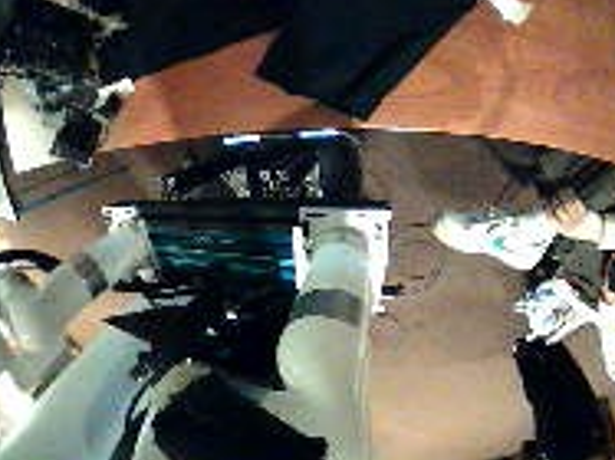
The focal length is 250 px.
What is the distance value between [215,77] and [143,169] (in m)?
1.287

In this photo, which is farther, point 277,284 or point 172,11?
point 277,284

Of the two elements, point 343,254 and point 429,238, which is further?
point 429,238

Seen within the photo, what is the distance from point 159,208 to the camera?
0.430 metres

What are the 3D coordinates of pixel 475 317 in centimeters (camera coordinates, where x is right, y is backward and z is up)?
(92.8, -118.8, -48.1)

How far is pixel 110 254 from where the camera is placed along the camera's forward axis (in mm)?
394

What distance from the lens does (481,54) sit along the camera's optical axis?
184mm

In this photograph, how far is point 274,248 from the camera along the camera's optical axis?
0.409 metres

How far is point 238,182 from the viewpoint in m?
0.757

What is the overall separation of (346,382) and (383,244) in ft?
0.737

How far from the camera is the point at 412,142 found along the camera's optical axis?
91.2cm

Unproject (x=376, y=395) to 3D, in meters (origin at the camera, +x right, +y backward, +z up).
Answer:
(0.544, -1.662, -1.261)

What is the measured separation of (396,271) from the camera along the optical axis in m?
1.172

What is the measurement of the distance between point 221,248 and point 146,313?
10.19 inches

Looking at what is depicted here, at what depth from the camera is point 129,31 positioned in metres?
0.230

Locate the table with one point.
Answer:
(573, 80)

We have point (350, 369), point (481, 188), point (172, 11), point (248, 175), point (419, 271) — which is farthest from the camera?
point (419, 271)

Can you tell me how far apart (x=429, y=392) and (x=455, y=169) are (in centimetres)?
158.2
